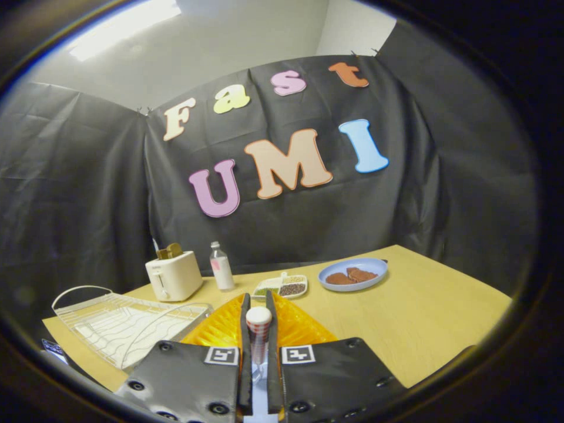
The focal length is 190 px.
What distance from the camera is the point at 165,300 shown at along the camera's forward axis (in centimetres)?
47.7

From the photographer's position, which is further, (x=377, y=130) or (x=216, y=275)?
(x=377, y=130)

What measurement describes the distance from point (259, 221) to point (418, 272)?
73.5 cm

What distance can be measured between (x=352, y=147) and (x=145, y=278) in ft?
4.261

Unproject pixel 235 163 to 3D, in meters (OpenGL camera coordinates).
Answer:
(-0.235, 0.285, -0.942)

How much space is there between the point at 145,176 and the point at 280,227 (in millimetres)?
905

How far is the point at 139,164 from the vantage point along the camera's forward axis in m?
0.927

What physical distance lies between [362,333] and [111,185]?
1.216 m

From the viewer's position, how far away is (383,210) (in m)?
0.774

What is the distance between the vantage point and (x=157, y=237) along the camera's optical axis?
93.5 centimetres

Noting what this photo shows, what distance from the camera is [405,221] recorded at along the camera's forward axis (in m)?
0.744

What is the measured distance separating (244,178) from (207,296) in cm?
64.6

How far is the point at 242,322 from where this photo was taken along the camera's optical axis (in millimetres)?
90

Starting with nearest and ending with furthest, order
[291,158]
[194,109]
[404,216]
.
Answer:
[404,216], [291,158], [194,109]

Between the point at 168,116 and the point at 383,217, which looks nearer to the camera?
the point at 383,217

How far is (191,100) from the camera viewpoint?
3.284ft

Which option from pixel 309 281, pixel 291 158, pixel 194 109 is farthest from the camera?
pixel 194 109

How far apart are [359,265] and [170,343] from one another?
1.997 feet

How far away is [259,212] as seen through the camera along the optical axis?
932 mm

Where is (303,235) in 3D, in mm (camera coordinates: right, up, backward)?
(102, -130, -896)

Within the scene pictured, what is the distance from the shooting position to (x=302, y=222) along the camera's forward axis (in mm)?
891

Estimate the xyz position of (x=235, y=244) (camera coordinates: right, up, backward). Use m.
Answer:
(-0.237, -0.197, -0.961)

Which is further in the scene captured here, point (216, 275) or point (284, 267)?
point (284, 267)
